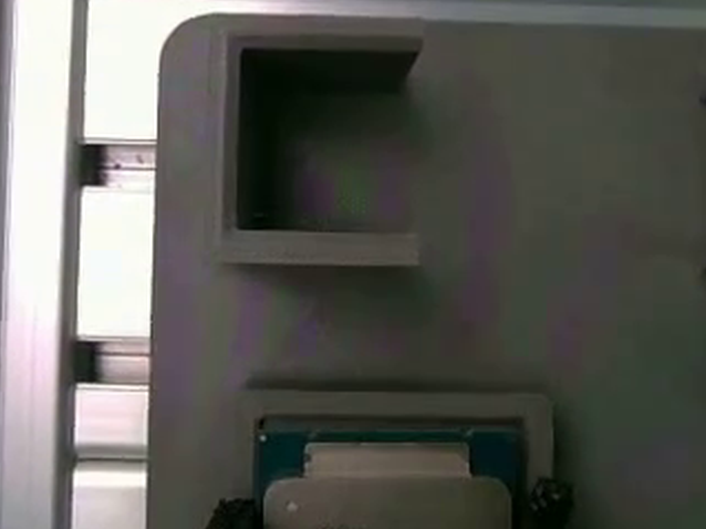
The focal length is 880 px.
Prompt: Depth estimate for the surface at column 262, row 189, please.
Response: 163 millimeters.

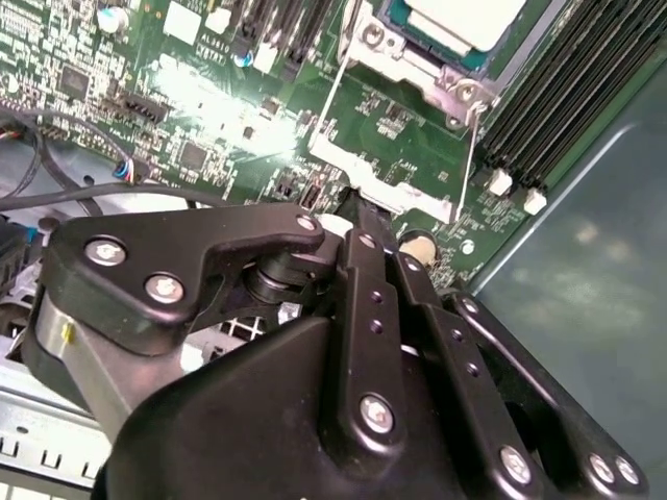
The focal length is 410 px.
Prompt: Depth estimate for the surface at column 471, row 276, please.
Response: 235 millimeters.

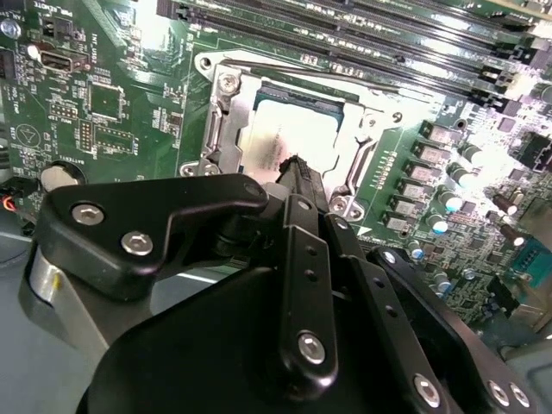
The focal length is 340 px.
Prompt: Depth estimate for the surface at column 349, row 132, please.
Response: 165 millimeters.

